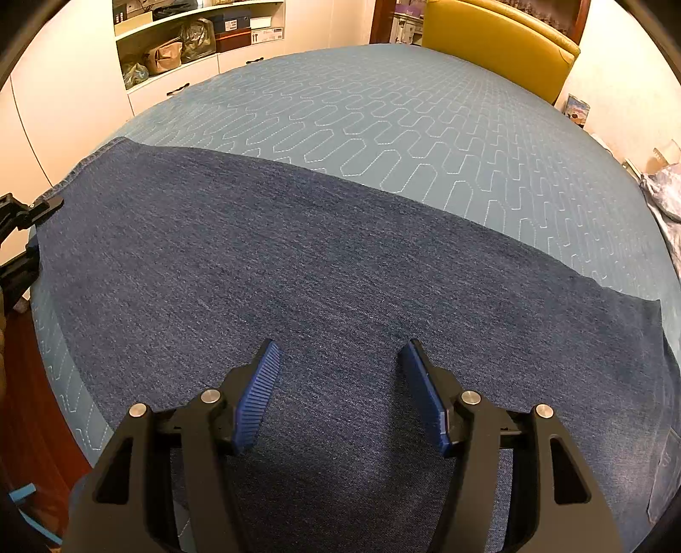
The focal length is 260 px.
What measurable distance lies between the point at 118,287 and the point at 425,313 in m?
0.18

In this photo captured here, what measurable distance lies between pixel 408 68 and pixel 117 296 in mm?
677

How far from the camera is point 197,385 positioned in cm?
10.1

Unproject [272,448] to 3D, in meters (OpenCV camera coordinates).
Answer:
(-0.029, 0.070, 0.092)

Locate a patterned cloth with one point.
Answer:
(665, 196)

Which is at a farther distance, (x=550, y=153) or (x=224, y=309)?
(x=550, y=153)

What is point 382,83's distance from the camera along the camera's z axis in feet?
1.13

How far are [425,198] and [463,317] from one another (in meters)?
0.10

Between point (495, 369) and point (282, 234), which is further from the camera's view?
point (282, 234)

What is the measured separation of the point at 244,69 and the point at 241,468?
606 mm

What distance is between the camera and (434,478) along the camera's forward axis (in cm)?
8.7

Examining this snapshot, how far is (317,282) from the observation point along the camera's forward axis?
0.439ft

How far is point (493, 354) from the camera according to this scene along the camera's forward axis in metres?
0.12

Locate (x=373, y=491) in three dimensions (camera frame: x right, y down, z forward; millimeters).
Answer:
(13, 88, 84)

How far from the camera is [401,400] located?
0.350ft

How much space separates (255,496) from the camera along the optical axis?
7.9 cm

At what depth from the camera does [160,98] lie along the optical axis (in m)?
0.31

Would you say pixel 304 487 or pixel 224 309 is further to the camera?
pixel 224 309

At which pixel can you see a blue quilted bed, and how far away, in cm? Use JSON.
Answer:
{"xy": [382, 106], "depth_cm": 27.9}

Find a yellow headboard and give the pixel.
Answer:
(490, 38)
